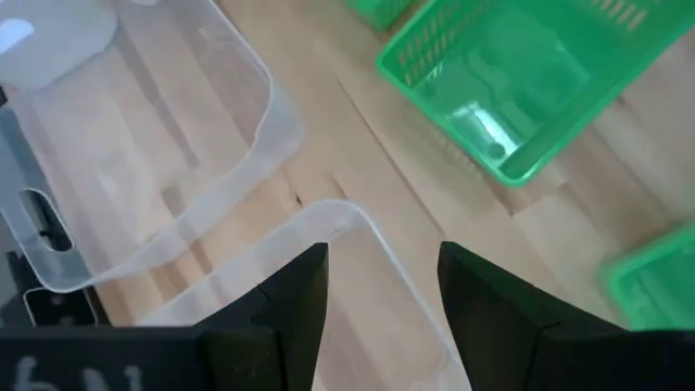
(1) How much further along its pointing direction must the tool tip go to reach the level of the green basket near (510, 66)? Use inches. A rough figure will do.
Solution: 7 inches.
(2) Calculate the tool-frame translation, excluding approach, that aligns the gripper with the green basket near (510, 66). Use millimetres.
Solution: 101 millimetres to the right, 56 millimetres up.
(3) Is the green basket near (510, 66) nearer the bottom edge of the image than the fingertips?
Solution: No.
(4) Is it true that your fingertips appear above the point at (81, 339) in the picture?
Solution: Yes.
